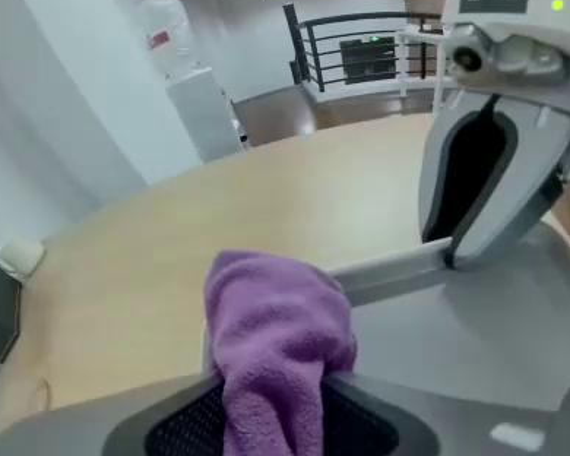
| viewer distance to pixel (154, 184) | 35.0 centimetres |
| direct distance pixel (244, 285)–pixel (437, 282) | 11.5 centimetres |
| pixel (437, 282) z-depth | 11.8 centimetres |
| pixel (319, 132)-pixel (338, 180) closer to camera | pixel (338, 180) |
